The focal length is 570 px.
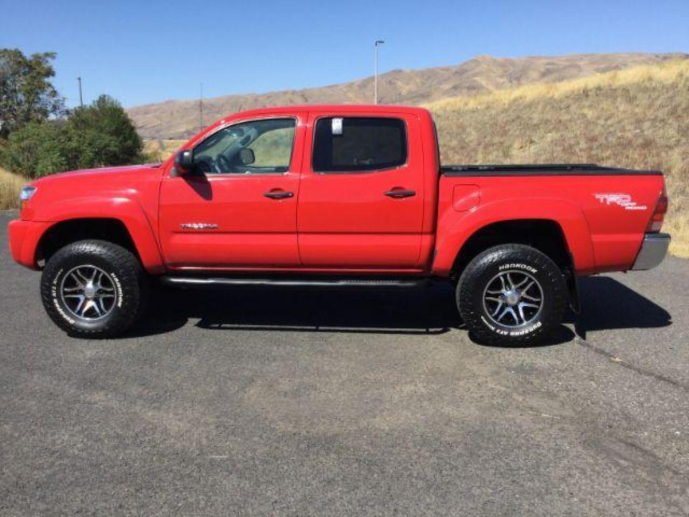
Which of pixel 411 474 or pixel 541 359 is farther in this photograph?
pixel 541 359

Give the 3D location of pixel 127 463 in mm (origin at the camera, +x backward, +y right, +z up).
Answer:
(-2990, -1140, -1080)

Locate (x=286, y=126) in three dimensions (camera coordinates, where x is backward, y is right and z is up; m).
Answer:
(-4.86, -0.49, 1.13)

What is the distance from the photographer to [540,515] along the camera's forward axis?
258 centimetres

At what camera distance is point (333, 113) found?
4.85 meters

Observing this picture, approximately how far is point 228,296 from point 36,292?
2.22 meters

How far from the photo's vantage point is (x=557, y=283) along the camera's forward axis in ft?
15.1

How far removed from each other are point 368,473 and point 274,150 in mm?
2920

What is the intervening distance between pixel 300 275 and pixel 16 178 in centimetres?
1480

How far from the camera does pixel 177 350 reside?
15.3 ft

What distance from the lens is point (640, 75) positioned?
83.4ft

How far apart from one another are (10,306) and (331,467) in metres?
4.54

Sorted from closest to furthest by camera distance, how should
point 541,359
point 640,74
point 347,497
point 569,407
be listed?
point 347,497, point 569,407, point 541,359, point 640,74

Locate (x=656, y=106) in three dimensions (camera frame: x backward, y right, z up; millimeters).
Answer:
(-21391, 11745, 5706)

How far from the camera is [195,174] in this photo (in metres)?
4.72

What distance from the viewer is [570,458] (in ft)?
10.0

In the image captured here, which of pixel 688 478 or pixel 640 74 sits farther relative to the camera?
pixel 640 74

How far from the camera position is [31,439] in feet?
10.6

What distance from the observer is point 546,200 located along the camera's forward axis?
4527 mm

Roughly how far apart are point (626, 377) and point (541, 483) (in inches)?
65.8

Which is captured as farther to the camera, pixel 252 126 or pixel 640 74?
pixel 640 74

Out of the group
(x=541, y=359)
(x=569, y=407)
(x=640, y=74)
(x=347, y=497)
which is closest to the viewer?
(x=347, y=497)

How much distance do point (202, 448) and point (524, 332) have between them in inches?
109
